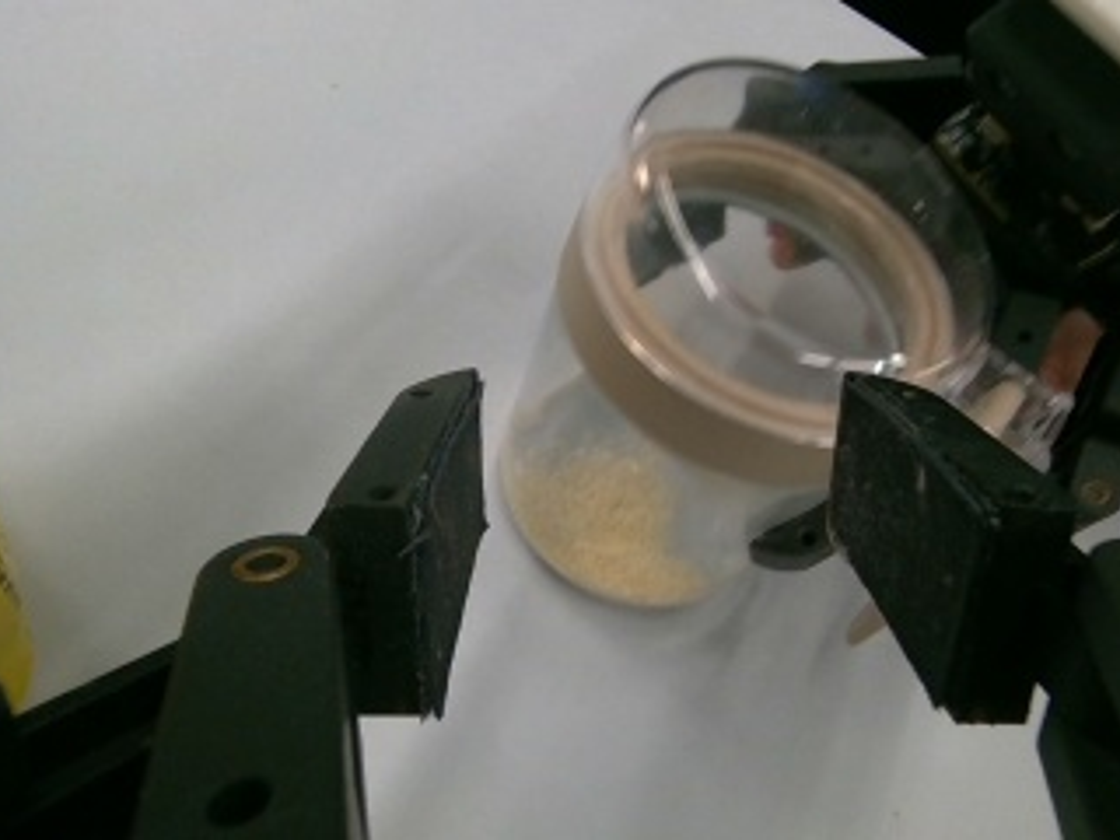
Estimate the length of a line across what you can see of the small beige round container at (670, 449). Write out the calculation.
True size: about 13.0 cm
Edge pixels: (509, 496), (911, 142)
Size in the image = sqrt((911 - 509)^2 + (496 - 142)^2) = 536 px
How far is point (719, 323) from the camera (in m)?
0.143
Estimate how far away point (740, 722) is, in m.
0.204
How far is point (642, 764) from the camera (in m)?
0.190
